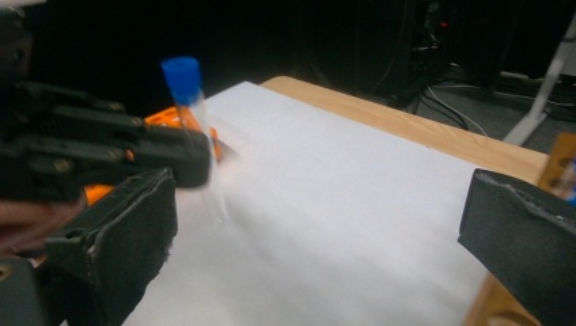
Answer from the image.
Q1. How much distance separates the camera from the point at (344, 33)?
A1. approximately 58.4 in

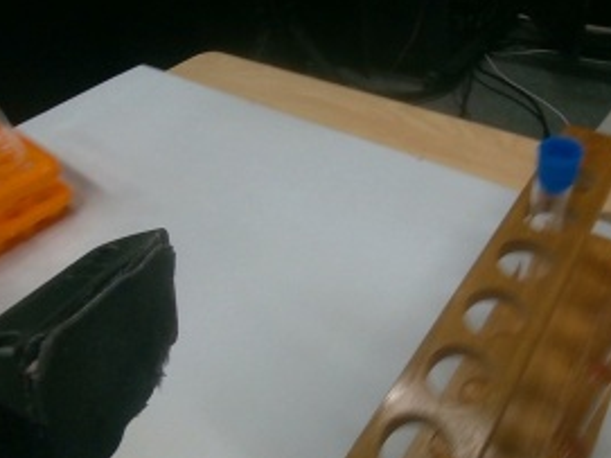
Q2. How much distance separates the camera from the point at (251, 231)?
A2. approximately 14.2 in

